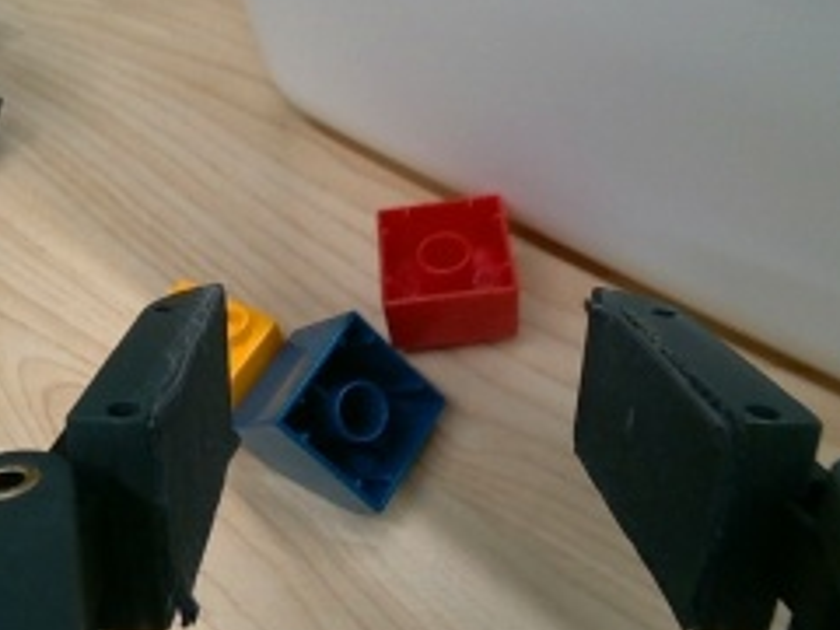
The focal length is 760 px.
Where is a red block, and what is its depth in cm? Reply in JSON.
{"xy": [446, 260], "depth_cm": 18.8}
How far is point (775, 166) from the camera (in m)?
0.132
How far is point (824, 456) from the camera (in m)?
0.159
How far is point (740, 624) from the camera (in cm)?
7.7
